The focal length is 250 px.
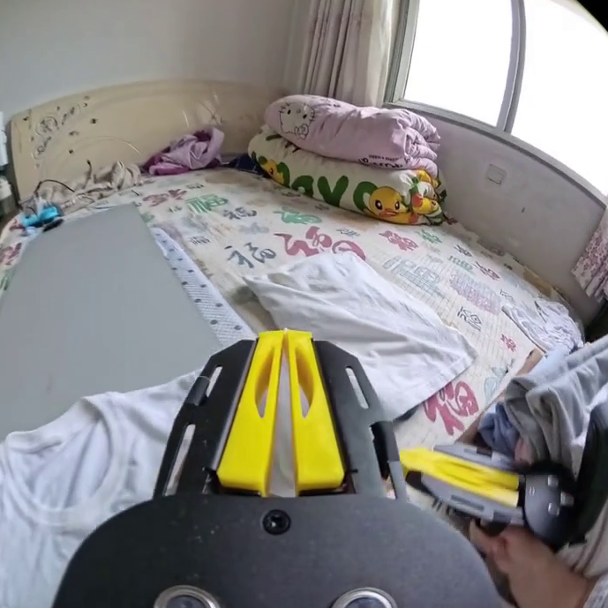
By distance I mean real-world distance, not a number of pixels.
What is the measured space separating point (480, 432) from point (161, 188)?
57.42 inches

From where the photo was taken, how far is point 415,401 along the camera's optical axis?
31.2 centimetres

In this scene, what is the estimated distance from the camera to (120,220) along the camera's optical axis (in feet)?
2.374

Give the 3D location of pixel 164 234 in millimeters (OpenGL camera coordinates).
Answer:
(-420, 222, -670)

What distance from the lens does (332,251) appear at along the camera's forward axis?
69.0 centimetres

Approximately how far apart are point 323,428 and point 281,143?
5.066 ft

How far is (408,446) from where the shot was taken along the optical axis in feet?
0.954

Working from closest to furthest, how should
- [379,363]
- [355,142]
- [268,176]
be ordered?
[379,363] → [355,142] → [268,176]

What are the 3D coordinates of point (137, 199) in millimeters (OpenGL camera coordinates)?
(-750, 499, -927)

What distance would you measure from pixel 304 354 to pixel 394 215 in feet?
3.455

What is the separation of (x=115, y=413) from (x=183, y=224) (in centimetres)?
66.8

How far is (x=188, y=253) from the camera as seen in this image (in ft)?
1.927

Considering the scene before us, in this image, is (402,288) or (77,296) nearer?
(77,296)

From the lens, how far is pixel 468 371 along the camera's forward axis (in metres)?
0.415

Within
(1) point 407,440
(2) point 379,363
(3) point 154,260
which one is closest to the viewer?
(1) point 407,440

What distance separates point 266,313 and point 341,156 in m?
0.933

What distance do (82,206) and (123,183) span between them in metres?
0.277

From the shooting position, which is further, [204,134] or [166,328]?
[204,134]

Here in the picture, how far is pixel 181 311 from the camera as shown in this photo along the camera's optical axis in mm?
416

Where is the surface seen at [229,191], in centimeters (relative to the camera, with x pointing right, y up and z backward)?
(-33.3, 52.9, -105.6)

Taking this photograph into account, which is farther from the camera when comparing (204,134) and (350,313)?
(204,134)

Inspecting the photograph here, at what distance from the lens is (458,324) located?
1.734 ft

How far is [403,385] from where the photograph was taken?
334 mm
